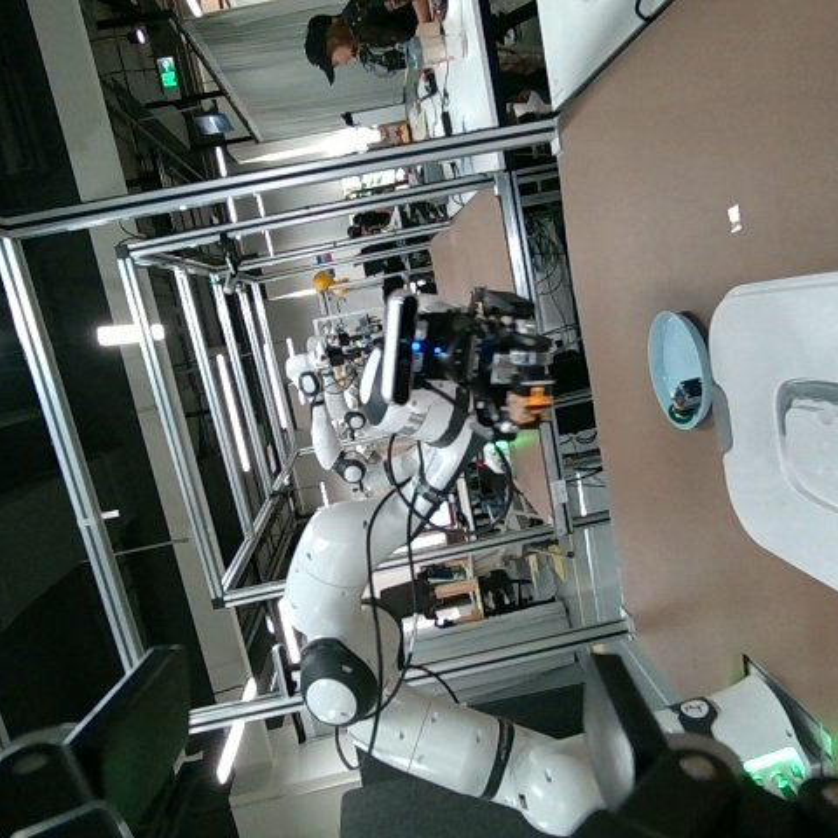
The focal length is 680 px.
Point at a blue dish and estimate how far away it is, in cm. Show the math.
Location: (680, 369)
Opposite edges: (668, 312), (692, 428)
Size in pixels = √((692 − 668)² + (428 − 312)²) = 118 px
Real size ≈ 18.4 cm
Depth = focal length × real size / size in pixels = 680 × 18.4 / 118 = 106.0 cm
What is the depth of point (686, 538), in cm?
118.4
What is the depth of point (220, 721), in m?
1.53
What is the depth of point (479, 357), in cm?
67.5
